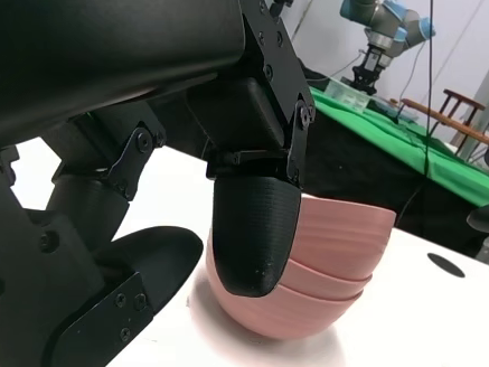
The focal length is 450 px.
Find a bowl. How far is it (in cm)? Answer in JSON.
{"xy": [340, 236], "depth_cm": 26.4}
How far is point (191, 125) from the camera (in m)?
0.92
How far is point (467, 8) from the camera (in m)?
2.11
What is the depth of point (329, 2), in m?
1.98
